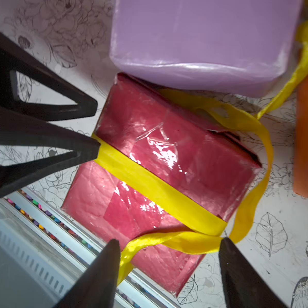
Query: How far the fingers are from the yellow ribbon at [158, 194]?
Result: 2.0 inches
